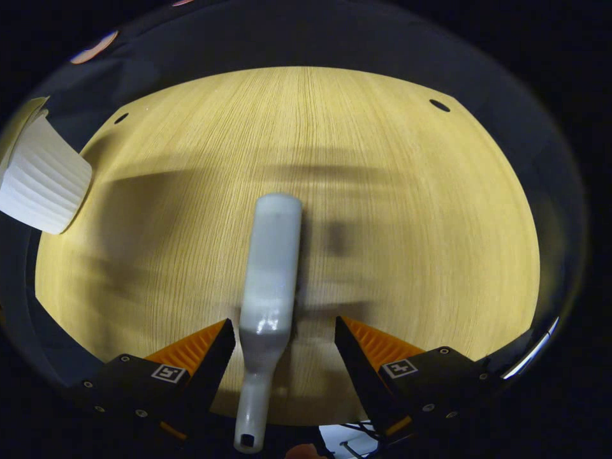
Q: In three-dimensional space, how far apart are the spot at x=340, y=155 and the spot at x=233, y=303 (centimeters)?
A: 19.8 cm
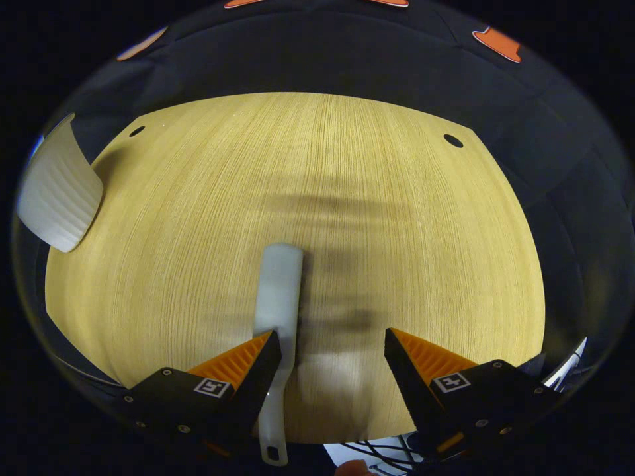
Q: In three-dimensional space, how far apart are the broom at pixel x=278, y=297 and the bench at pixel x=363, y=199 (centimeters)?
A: 16.6 cm
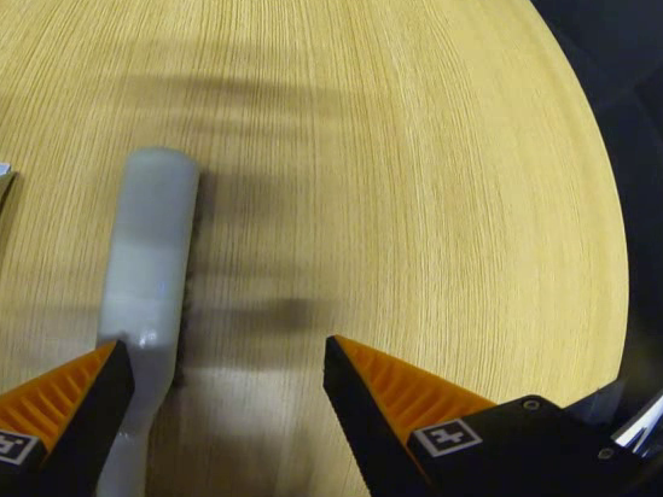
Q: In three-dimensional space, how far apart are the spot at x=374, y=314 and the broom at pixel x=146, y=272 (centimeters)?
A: 12.6 cm
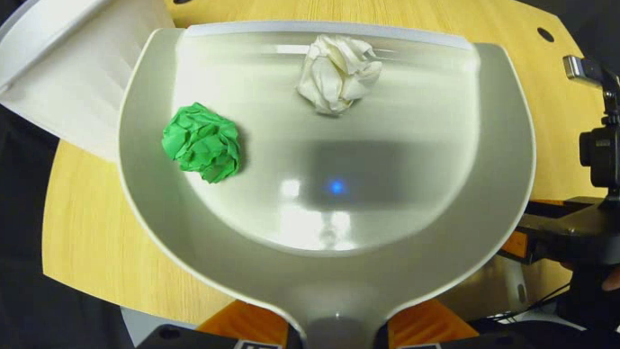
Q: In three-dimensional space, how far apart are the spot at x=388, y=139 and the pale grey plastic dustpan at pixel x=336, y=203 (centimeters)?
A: 5.3 cm
